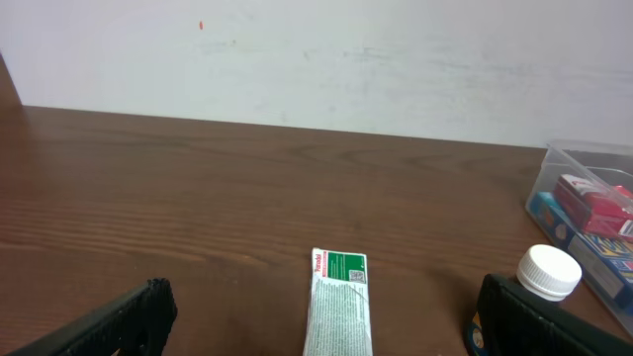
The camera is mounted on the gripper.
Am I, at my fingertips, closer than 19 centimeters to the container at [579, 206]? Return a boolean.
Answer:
false
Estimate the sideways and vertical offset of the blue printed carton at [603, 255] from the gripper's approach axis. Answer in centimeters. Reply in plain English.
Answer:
The sideways and vertical offset from the gripper's axis to the blue printed carton at [603, 255] is 27.7 centimeters right and 13.2 centimeters down.
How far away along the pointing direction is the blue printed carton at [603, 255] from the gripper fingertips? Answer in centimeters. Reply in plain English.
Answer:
Along the gripper's pointing direction, the blue printed carton at [603, 255] lies ahead of the fingertips by 17.6 centimeters.
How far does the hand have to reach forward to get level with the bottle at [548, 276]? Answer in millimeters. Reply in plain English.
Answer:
The remaining forward travel before the fingers are even with the bottle at [548, 276] is 77 millimeters.
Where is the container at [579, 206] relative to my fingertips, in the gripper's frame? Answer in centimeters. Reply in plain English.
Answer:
Measured from the fingertips in the gripper's own frame, the container at [579, 206] lies 28.4 centimeters right, 10.8 centimeters down and 23.0 centimeters forward.
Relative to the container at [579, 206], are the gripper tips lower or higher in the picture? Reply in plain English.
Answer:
In the picture, the gripper tips appear lower than the container at [579, 206].
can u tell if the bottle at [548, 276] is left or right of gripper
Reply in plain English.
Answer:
To center on the bottle at [548, 276], the arm must translate right.
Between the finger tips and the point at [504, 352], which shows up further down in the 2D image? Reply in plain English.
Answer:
In the 2D image, the point at [504, 352] appears further down.
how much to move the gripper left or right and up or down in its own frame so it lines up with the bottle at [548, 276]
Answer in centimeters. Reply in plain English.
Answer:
To line the gripper up with the bottle at [548, 276] in its own frame, it should move 13.9 centimeters right and 6.6 centimeters down.
